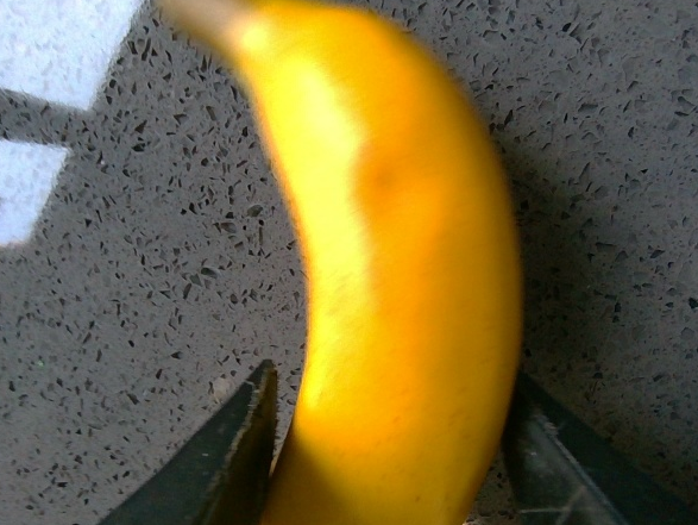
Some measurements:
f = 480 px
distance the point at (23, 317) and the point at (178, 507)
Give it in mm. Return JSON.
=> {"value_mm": 93}
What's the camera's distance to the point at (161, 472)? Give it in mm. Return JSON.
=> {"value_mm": 66}
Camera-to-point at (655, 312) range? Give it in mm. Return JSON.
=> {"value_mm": 106}
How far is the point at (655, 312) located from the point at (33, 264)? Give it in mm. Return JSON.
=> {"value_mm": 153}
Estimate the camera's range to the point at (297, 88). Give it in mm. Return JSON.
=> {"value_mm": 79}
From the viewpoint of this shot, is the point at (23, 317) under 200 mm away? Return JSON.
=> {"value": true}
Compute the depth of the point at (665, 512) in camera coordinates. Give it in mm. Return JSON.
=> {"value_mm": 61}
